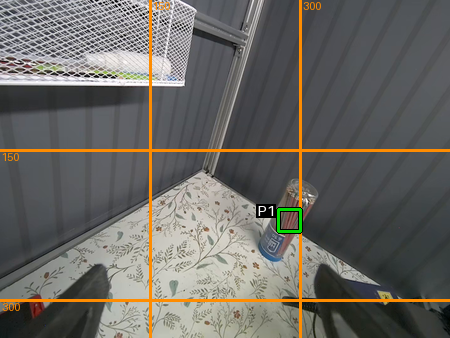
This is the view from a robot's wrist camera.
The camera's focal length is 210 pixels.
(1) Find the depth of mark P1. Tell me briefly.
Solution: Maybe 49.2 cm.
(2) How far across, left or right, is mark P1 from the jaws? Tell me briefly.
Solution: Close to 18.7 cm right.
